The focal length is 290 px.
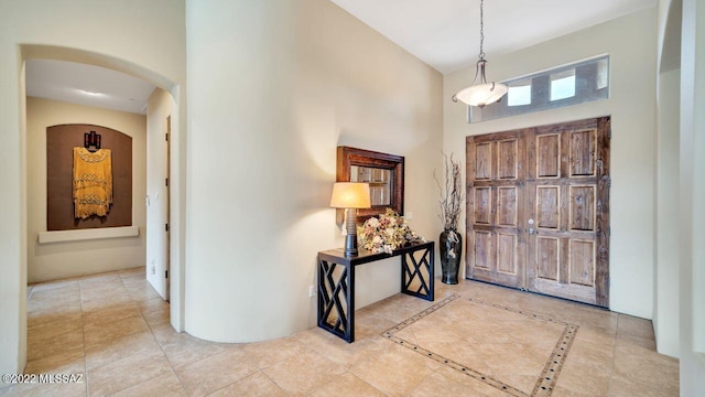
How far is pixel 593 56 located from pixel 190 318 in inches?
229

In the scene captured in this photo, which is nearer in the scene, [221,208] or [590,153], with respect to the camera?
[221,208]

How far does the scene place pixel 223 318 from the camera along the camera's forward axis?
282 cm

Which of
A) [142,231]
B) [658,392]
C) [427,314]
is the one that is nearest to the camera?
[658,392]

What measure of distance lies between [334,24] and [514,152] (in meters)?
3.19

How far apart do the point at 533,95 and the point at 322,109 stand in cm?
326

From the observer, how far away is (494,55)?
4.61m

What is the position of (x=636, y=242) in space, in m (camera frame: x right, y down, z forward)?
(3.44, 0.53, 3.48)

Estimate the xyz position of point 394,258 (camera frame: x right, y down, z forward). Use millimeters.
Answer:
(621, 879, 4207)

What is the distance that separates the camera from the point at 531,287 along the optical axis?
427 centimetres

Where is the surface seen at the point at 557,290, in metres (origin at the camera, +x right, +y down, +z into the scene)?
(2.89, 1.29, 4.04)

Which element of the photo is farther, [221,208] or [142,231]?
[142,231]

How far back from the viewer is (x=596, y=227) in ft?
12.3

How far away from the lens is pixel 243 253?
111 inches

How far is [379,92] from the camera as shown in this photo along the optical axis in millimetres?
4012

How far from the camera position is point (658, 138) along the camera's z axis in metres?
2.88

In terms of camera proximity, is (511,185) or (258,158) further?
(511,185)

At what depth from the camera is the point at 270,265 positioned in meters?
2.92

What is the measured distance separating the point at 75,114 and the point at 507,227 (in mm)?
7708

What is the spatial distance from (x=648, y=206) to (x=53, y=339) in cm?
662

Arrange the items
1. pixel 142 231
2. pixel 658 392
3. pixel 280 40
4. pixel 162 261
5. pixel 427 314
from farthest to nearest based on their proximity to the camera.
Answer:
1. pixel 142 231
2. pixel 162 261
3. pixel 427 314
4. pixel 280 40
5. pixel 658 392

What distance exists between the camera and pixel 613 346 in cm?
276

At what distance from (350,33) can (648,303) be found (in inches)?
191
